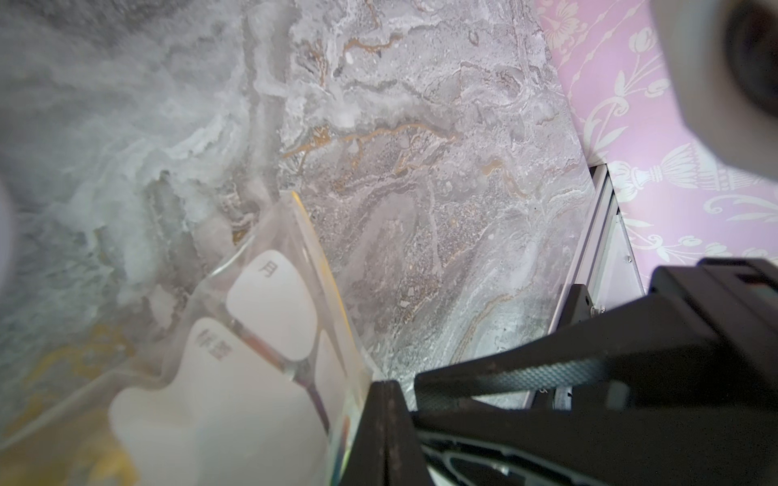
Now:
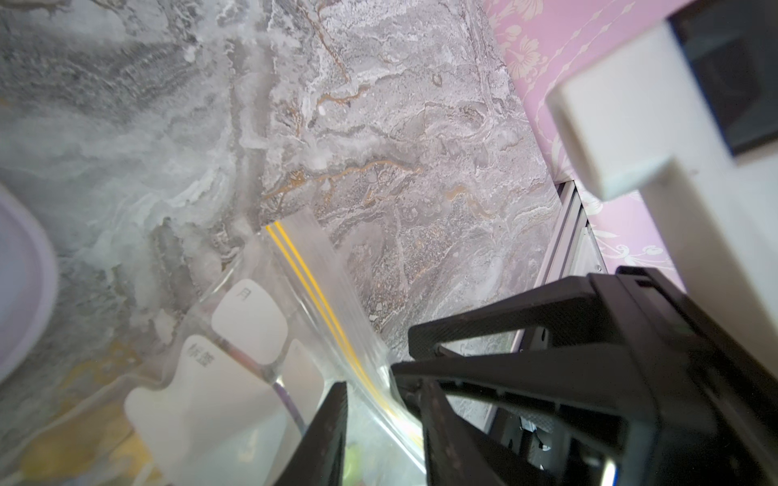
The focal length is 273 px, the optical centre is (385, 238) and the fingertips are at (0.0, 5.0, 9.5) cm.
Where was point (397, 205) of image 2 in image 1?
[431, 177]
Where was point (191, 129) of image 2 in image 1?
[194, 63]
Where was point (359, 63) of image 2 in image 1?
[391, 7]
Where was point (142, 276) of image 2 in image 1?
[134, 242]
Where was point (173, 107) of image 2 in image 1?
[172, 33]
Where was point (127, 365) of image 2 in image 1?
[114, 353]
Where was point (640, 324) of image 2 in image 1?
out of view
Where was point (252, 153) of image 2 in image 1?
[269, 101]
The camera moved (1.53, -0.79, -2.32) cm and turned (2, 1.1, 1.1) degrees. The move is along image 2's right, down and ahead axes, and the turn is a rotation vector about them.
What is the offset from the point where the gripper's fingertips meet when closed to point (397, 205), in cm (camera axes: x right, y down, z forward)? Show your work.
Same point in image 1: (431, 177)
Lens distortion: small
Corrected for the turn = (431, 177) rotated by (-2, -1.1, -1.1) degrees = (424, 186)
Shift in x = 424 - 397 = 27 px
Pixels from centre = 424 - 385 = 39 px
Depth = (focal length × move right - pixels from centre × move ahead) / shift = (273 × 1.53 - 39 × (-2.32)) / 27 = (417.69 - (-90.48)) / 27 = 508.17 / 27 = 18.8 cm
Right of the camera = (x - centre x) × depth / focal length = (397 - 385) × 18.8 / 273 = 0.8 cm
Down from the camera = (y - centre y) × depth / focal length = (205 - 238) × 18.8 / 273 = -2.3 cm
Offset = (right, down, depth) - fingertips = (0.8, -2.3, 18.8) - (0.0, 5.0, 9.5) = (0.8, -7.3, 9.3) cm
Would closing now pinch that exact spot? no
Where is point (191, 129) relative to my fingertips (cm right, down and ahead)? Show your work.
Same point in image 1: (194, 63)
Lens distortion: small
Corrected for the turn = (194, 63) rotated by (-2, -1.1, -1.1) degrees = (187, 78)
Shift in y = 78 - 129 = -51 px
Pixels from centre = 78 - 238 = -160 px
Depth = (focal length × move down - pixels from centre × move ahead) / shift = (273 × (-0.79) - (-160) × (-2.32)) / (-51) = (-215.67 - 371.2) / (-51) = -586.87 / (-51) = 11.5 cm
Right of the camera ≈ -8.2 cm
Down from the camera ≈ -4.3 cm
Offset = (right, down, depth) - fingertips = (-8.2, -4.3, 11.5) - (0.0, 5.0, 9.5) = (-8.2, -9.3, 2.0) cm
Would closing now pinch that exact spot? no
